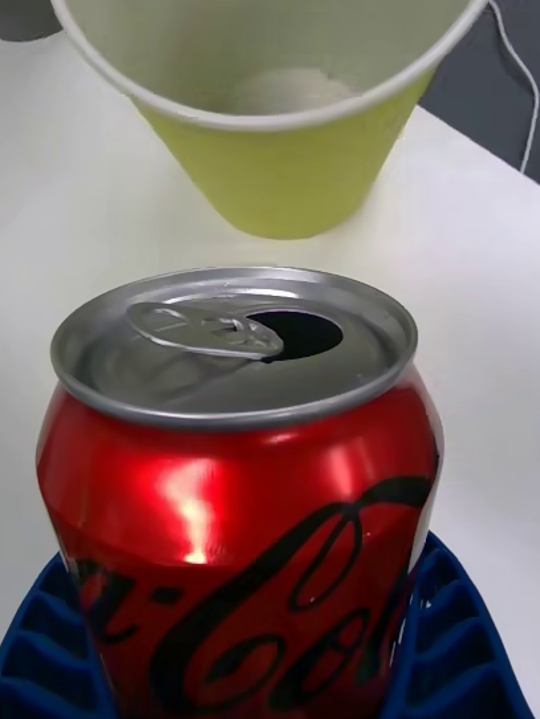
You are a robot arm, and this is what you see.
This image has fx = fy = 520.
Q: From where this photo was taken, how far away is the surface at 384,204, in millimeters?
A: 439 mm
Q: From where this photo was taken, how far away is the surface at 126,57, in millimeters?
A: 294 mm
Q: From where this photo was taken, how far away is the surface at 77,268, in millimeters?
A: 461 mm
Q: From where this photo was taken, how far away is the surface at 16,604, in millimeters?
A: 427 mm
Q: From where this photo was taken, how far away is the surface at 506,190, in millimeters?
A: 427 mm
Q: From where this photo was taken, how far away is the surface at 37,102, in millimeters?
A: 483 mm
